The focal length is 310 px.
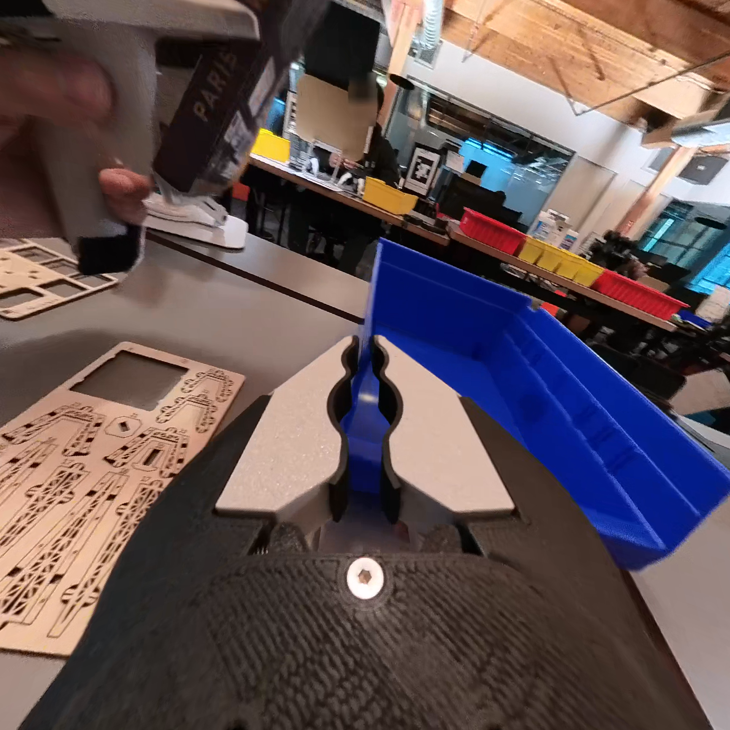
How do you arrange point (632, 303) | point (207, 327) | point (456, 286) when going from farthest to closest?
point (632, 303), point (456, 286), point (207, 327)

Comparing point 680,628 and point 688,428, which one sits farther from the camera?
point 688,428

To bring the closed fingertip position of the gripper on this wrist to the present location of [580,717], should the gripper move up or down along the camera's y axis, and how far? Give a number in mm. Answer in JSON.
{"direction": "down", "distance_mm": 57}

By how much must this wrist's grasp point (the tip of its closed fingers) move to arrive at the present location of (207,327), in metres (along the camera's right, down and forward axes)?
(-0.144, -0.020, 0.128)

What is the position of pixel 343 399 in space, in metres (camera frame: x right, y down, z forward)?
(-0.007, 0.012, 0.104)

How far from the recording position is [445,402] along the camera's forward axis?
3.61 inches

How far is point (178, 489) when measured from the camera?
6.7 cm

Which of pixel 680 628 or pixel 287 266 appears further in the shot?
pixel 287 266

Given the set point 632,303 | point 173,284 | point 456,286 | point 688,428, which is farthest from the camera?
point 632,303

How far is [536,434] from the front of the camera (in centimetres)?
28.7

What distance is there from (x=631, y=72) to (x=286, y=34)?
7328 mm

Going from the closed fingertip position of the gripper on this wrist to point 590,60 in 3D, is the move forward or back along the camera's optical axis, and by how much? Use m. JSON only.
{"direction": "forward", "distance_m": 4.498}

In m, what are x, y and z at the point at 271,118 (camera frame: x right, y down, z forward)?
(-0.733, -1.934, 2.405)

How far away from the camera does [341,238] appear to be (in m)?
2.008

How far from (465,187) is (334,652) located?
110.85 inches

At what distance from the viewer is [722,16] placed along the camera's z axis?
3387mm

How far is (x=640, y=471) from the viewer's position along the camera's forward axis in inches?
7.73

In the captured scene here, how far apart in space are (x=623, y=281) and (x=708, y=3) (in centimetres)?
458.3

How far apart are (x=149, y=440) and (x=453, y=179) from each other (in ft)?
8.999

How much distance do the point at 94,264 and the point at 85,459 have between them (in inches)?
4.31

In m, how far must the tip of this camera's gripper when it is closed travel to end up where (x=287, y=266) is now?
0.367

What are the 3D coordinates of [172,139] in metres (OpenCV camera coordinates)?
(-0.076, -0.089, 0.121)

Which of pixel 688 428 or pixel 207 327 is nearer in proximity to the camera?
pixel 207 327

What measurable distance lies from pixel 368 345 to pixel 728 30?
6430 mm

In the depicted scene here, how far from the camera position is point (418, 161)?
2239 millimetres

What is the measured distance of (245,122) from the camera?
0.430 feet

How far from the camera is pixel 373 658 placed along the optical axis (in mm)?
42
